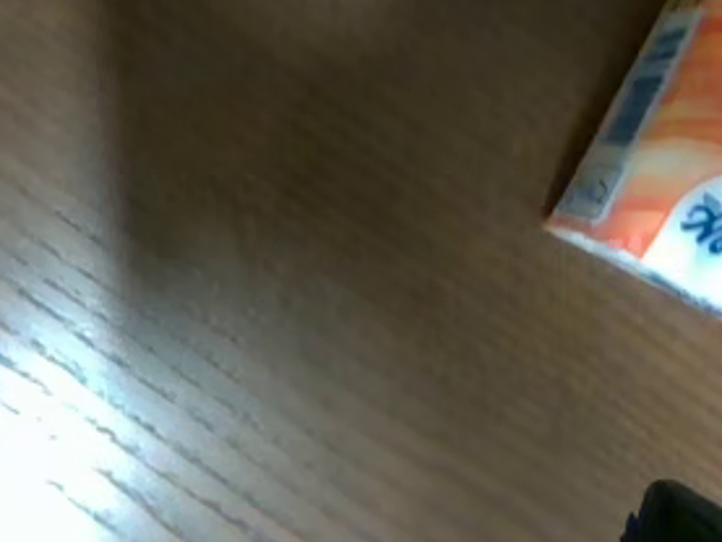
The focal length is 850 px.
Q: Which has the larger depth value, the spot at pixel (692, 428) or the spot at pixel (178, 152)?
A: the spot at pixel (692, 428)
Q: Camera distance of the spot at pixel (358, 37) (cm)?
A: ~17.6 centimeters
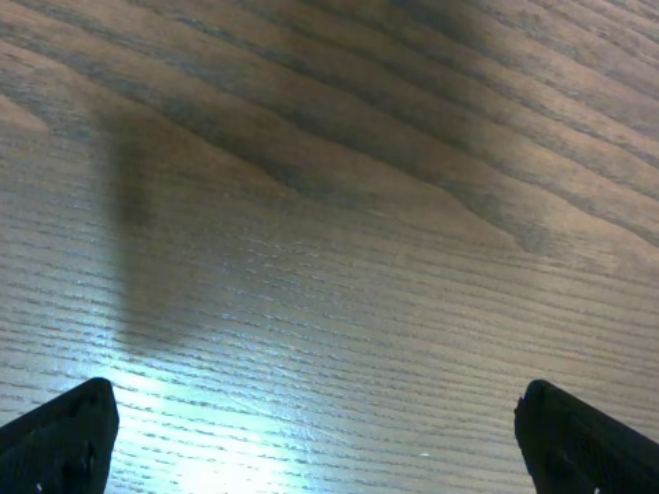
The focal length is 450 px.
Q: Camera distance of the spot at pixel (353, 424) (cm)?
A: ~16.1 centimeters
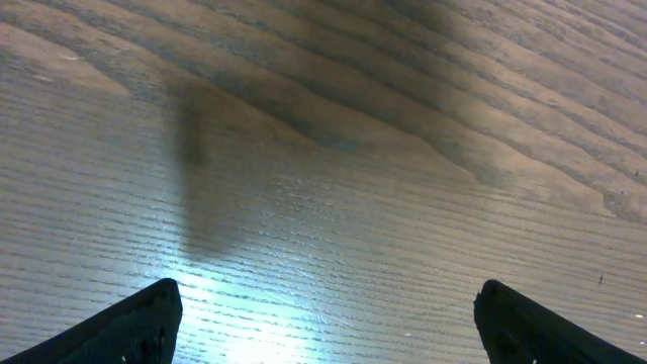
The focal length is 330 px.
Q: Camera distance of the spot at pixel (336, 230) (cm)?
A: ~15.5 centimeters
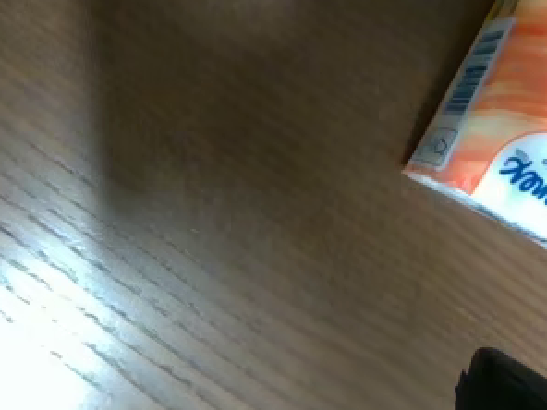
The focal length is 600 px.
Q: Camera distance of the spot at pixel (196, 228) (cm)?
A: ~18.0 centimeters
